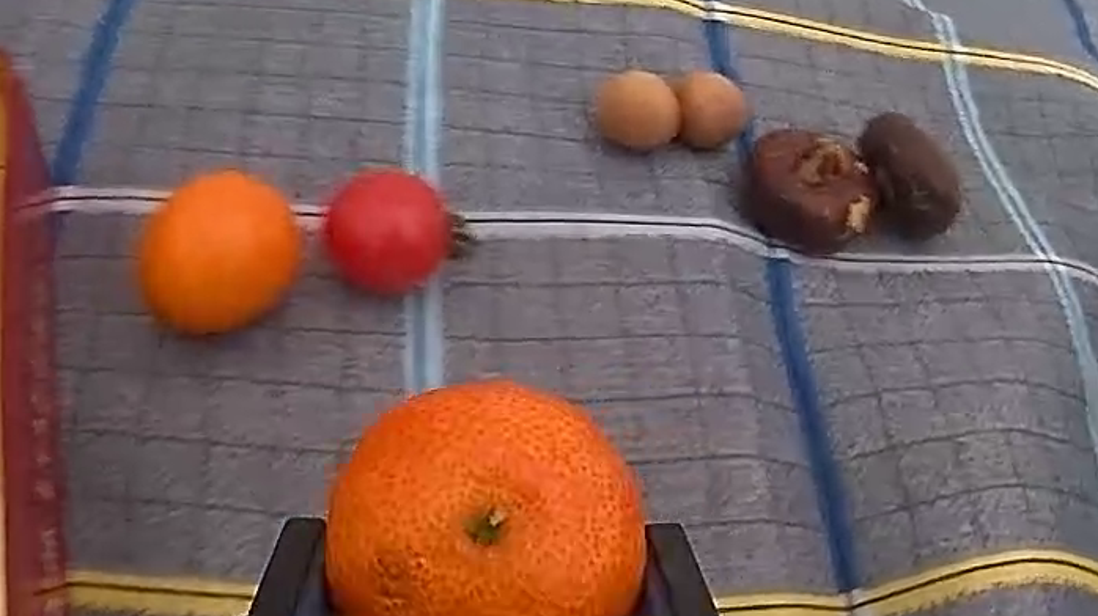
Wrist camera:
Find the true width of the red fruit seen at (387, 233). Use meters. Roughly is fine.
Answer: 0.03
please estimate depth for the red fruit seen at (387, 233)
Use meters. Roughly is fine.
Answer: 0.23
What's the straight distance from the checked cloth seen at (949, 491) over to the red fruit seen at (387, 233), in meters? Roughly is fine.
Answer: 0.15
